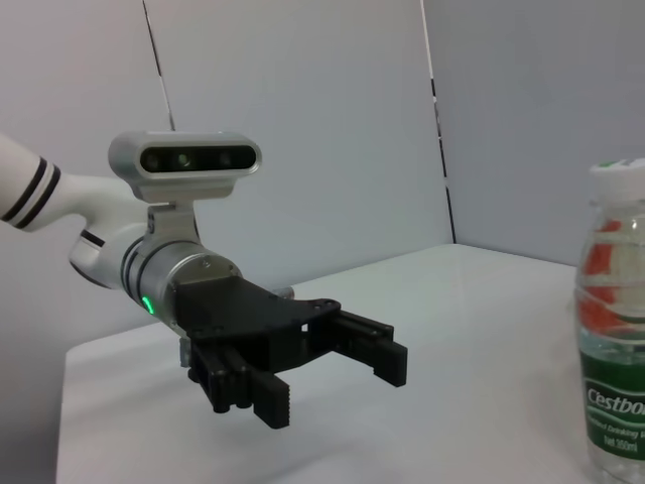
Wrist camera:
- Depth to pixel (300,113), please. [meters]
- 0.852 metres
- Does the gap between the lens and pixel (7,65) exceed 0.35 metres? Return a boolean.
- True
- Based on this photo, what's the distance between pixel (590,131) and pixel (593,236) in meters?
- 0.404 metres
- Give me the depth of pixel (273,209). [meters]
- 0.860 metres
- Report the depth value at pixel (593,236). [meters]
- 0.319 metres
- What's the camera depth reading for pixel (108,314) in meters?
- 0.795 metres
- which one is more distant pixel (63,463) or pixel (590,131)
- Pixel (590,131)
